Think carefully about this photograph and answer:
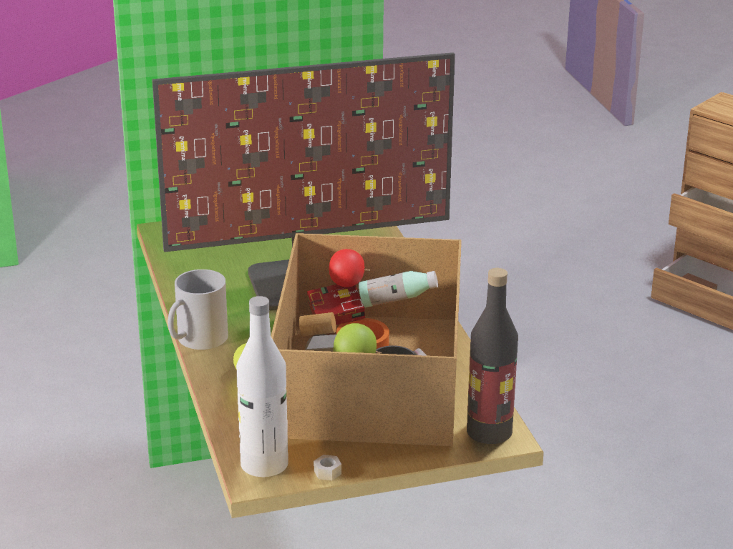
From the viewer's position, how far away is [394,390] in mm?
2514

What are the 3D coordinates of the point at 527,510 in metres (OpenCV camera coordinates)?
(0.350, 0.515, 3.410)

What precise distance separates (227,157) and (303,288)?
0.28 m

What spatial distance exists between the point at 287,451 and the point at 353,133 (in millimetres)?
677

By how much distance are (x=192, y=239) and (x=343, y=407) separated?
55.1 centimetres

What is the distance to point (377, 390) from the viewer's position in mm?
2516

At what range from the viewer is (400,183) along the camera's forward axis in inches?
116.76

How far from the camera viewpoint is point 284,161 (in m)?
2.88

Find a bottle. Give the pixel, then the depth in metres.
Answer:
[262,398], 2.410 metres

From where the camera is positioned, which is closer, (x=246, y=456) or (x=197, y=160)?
(x=246, y=456)

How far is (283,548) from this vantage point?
10.809ft

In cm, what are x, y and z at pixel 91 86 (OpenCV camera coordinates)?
(-96.3, -66.0, 548.5)

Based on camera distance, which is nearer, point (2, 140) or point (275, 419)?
point (275, 419)

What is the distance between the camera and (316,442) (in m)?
2.56

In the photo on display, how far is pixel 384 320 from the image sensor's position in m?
2.90

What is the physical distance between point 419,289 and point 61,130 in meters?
2.67

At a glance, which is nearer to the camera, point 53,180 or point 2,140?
point 2,140

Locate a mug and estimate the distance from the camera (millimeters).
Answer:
(200, 309), 2773 millimeters

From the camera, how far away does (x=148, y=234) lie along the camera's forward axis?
125.82 inches
